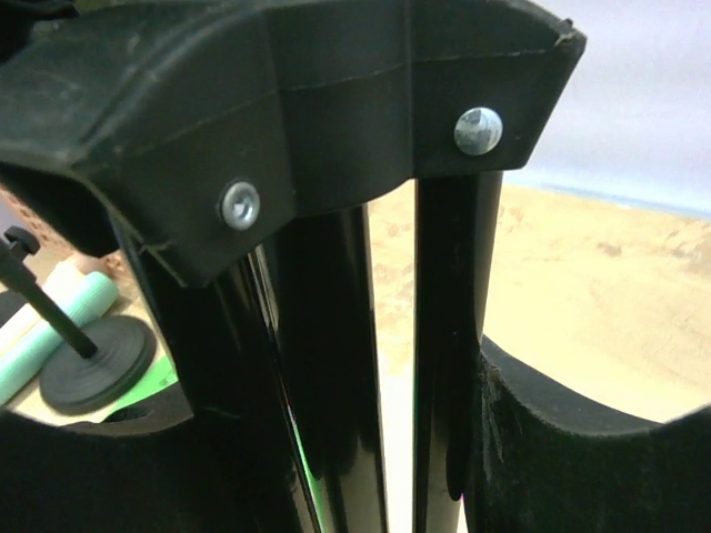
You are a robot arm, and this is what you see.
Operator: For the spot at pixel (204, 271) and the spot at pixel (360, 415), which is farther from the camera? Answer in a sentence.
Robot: The spot at pixel (360, 415) sits farther back.
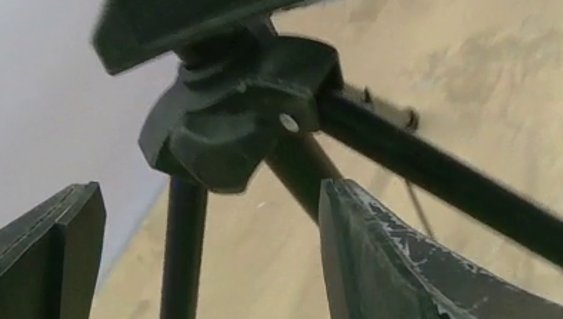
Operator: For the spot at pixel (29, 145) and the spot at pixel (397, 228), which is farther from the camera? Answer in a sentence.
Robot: The spot at pixel (29, 145) sits farther back.
